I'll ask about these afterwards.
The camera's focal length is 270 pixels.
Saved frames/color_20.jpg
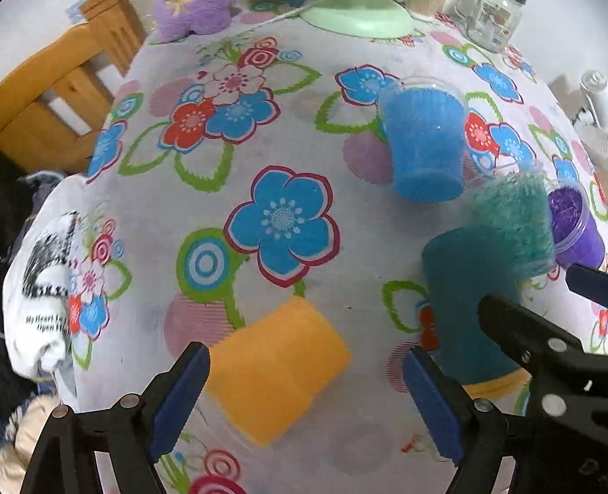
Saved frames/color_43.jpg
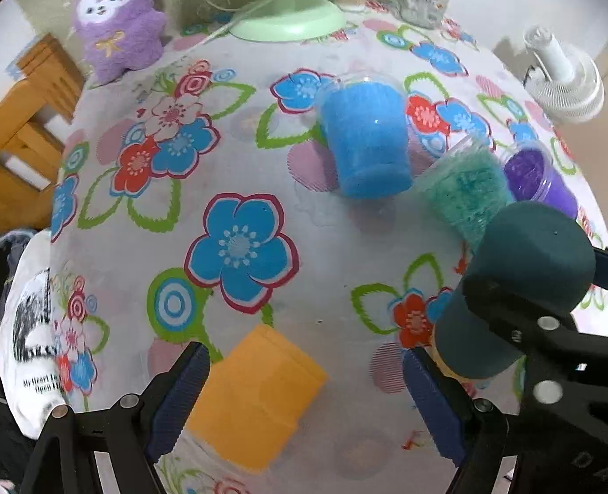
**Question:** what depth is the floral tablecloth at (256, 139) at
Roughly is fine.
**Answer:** 233 mm

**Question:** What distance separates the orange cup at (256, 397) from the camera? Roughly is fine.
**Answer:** 119 mm

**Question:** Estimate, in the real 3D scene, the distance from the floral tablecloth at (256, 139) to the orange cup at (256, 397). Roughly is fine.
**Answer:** 208 mm

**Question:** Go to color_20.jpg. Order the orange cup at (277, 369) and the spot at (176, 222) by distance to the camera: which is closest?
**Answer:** The orange cup at (277, 369)

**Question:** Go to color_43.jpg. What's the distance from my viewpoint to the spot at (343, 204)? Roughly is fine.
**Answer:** 211 mm

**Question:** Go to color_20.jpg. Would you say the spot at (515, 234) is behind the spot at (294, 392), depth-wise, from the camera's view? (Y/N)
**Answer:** Y

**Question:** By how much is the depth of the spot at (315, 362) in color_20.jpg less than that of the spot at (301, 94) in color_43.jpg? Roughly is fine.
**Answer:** 116 mm

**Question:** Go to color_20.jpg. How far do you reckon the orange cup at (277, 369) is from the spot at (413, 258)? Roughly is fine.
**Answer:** 129 mm

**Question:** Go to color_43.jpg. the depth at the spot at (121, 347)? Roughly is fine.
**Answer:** 176 mm

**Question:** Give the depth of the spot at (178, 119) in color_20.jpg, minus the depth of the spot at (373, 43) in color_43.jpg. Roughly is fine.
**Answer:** -47 mm

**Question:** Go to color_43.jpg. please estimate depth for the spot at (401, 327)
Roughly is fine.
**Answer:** 182 mm

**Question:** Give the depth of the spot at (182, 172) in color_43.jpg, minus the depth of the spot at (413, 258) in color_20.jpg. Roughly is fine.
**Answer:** 29 mm

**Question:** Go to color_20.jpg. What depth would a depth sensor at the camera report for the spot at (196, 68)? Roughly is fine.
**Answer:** 270 mm

